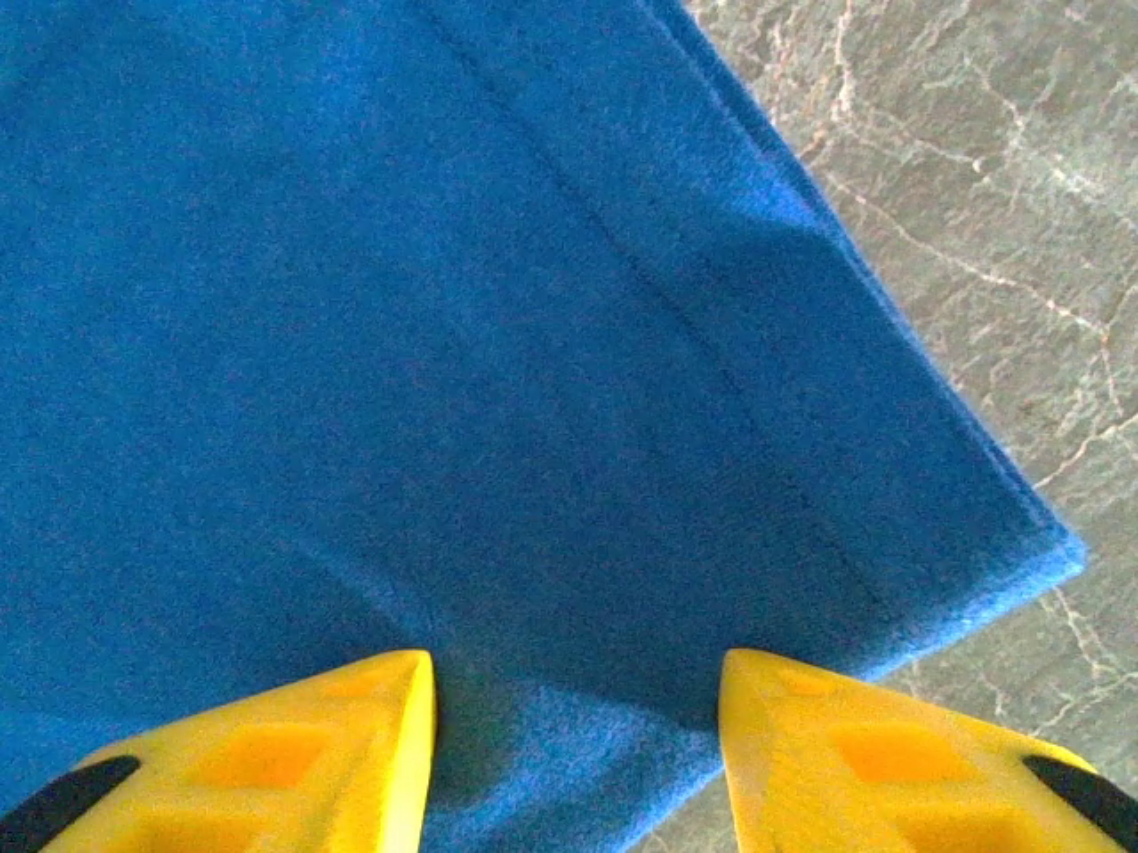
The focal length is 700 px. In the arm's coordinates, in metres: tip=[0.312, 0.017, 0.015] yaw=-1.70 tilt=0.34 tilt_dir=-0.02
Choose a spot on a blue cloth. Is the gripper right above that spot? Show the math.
Blue cloth: pixel (445, 327)
Where the gripper would land: (579, 681)
Gap right in the image ≈ -0.017 m
Gap up in the image ≈ 0.047 m
Image right, in the arm's axes = (cos(yaw), sin(yaw)) = (cos(-1.70), sin(-1.70)) = (-0.129, -0.992)
Image up, in the arm's axes = (-sin(yaw), cos(yaw)) = (0.992, -0.129)
Move = gap right × image right + gap up × image up = -0.017 × (-0.129, -0.992) + 0.047 × (0.992, -0.129) = (0.049, 0.011) m
Target = tip + move = (0.312, 0.017) + (0.049, 0.011) = (0.361, 0.028) m
Length of the move = √(0.049² + 0.011²) = 0.050 m
Lined up (within 0.02 m)? 0.050 ≥ 0.02, so no
